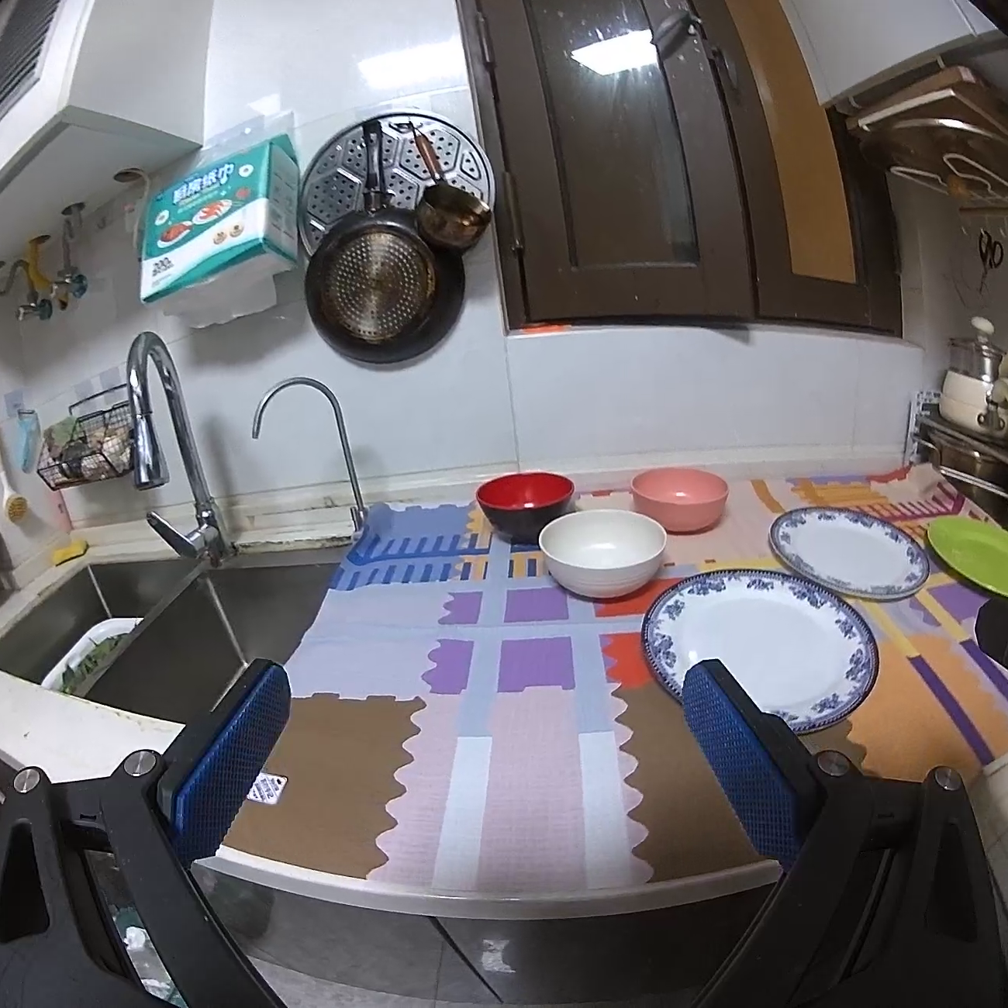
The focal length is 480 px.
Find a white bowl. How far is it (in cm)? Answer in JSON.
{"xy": [601, 554], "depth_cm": 48.8}
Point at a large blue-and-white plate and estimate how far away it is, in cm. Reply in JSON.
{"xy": [799, 649], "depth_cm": 32.0}
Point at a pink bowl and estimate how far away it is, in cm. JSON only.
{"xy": [687, 505], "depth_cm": 48.9}
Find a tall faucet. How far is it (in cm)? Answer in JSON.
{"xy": [209, 543], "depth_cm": 62.3}
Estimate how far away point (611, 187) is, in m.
0.529
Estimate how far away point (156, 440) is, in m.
0.415
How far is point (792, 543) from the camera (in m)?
0.459
